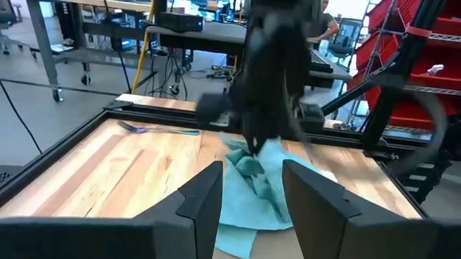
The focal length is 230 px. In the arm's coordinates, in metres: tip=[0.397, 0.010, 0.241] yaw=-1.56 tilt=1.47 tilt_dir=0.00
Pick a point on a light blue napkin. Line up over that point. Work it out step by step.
Light blue napkin: at (253, 208)
Where the gripper would land: below the picture
Offset right in the picture ≈ 0.047 m
Offset up in the picture ≈ 0.207 m
Picture right, in the arm's axes = (cos(yaw), sin(yaw)) = (cos(-1.56), sin(-1.56)) = (0.011, -1.000)
Picture up, in the arm's axes = (-sin(yaw), cos(yaw)) = (1.000, 0.011)
Move = offset right × picture right + offset up × picture up = 0.047 × (0.011, -1.000) + 0.207 × (1.000, 0.011) = (0.208, -0.045) m
Target = tip + move = (0.397, 0.010) + (0.208, -0.045) = (0.605, -0.035) m
Length of the move = √(0.208² + (-0.045)²) = 0.213 m
Lined up before the move (within 0.02 m)? 0.213 ≥ 0.02, so no
